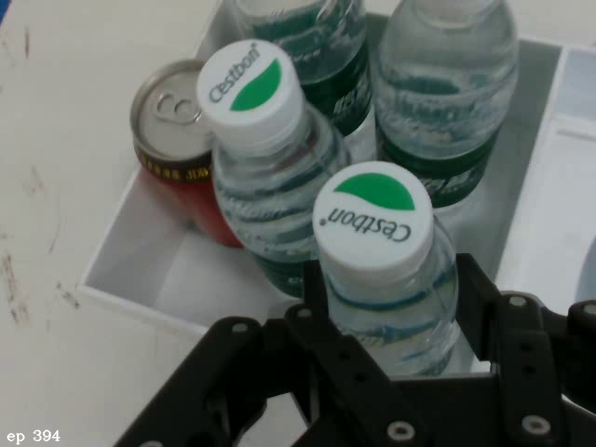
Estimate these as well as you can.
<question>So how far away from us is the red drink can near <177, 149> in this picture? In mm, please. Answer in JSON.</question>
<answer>{"value_mm": 255}</answer>
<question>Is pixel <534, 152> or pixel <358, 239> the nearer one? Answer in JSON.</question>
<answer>{"value": "pixel <358, 239>"}</answer>
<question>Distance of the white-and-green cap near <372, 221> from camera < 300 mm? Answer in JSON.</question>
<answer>{"value": true}</answer>
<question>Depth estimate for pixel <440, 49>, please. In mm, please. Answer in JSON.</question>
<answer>{"value_mm": 205}</answer>
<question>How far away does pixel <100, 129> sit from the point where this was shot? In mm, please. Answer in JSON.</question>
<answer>{"value_mm": 404}</answer>
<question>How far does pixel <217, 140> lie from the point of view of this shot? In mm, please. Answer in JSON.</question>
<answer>{"value_mm": 200}</answer>
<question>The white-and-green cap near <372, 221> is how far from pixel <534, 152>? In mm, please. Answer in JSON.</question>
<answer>{"value_mm": 144}</answer>
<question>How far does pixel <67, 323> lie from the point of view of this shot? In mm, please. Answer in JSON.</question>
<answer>{"value_mm": 355}</answer>
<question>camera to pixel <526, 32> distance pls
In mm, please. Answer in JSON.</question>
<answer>{"value_mm": 378}</answer>
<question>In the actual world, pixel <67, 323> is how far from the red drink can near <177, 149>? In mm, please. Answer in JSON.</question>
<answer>{"value_mm": 165}</answer>
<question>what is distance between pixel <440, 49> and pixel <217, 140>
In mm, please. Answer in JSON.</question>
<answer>{"value_mm": 87}</answer>
